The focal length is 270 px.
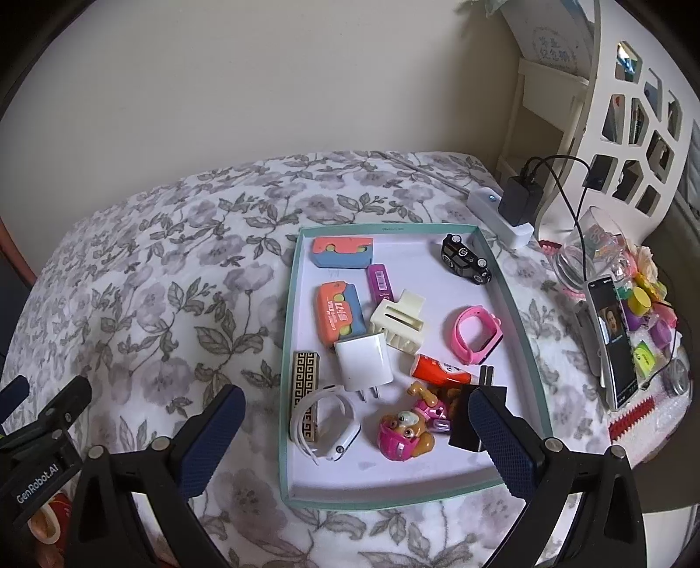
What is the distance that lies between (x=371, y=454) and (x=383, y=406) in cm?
4.3

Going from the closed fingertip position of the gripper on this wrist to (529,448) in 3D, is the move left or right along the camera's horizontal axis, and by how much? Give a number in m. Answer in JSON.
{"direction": "right", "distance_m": 0.051}

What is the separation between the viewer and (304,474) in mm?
190

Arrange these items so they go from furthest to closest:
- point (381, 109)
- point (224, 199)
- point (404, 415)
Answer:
point (381, 109) > point (224, 199) > point (404, 415)

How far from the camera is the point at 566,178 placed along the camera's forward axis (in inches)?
10.36

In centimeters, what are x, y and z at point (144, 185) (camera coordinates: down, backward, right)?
(-33.1, -50.6, -57.2)

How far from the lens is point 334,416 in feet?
0.717

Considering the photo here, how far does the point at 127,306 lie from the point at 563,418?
0.574 metres

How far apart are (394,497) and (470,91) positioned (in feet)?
2.261

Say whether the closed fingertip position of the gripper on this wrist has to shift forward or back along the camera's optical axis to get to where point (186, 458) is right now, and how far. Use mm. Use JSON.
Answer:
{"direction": "back", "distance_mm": 71}

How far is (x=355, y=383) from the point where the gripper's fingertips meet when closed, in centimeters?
8.4

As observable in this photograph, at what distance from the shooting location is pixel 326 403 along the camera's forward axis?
0.738ft

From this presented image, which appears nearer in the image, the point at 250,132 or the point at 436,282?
the point at 436,282

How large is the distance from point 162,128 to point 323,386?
679 mm

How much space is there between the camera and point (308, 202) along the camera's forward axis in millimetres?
394

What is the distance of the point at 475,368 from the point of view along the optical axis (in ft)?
0.779

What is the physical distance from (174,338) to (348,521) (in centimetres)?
26.6

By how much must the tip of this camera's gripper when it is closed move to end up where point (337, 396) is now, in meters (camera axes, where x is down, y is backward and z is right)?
(0.034, -0.079, -0.015)

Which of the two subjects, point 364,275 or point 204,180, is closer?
point 364,275

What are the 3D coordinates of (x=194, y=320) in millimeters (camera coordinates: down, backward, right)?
(15, -279, -191)

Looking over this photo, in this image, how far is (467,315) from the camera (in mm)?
262

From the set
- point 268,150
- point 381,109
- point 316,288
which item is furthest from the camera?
point 268,150

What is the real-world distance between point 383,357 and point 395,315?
2.18 inches

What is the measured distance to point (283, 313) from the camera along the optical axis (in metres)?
0.282

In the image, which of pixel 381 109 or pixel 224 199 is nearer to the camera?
pixel 224 199

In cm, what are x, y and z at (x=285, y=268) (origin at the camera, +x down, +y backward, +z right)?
(-4.8, -31.8, -8.5)

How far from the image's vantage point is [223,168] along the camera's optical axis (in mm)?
496
